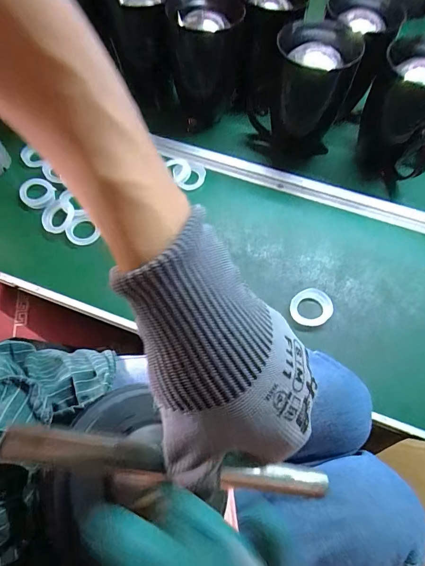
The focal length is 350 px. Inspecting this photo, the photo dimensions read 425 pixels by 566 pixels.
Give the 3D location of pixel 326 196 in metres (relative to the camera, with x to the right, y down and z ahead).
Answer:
(0.209, -0.159, 0.644)

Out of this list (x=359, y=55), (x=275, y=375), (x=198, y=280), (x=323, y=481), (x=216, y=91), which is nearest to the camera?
(x=198, y=280)

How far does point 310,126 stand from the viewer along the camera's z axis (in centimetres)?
61.6

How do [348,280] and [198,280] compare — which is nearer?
[198,280]

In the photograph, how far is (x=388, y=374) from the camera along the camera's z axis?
496 millimetres

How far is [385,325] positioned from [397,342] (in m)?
0.028

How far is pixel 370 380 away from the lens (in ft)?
1.606

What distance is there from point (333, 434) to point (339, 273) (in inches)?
11.41

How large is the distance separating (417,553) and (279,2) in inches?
32.88

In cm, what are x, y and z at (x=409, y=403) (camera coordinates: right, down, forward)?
(27.5, 16.9, 49.3)

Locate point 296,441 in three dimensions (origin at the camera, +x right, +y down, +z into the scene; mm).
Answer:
(39, 74, 166)

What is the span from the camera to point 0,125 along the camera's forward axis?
2.566 feet

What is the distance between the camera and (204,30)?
1.927 ft

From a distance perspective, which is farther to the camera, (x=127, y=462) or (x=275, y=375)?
(x=127, y=462)

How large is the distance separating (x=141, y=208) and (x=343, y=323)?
1.479 ft

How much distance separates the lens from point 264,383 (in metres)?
0.157

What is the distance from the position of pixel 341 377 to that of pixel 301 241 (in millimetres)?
281

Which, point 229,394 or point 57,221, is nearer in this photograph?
point 229,394

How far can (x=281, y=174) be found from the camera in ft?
2.178

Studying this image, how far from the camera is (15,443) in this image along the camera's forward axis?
163mm

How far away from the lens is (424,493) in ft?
1.302

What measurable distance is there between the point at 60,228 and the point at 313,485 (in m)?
0.514

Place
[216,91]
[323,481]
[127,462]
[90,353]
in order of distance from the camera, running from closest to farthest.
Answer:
[127,462] < [323,481] < [90,353] < [216,91]
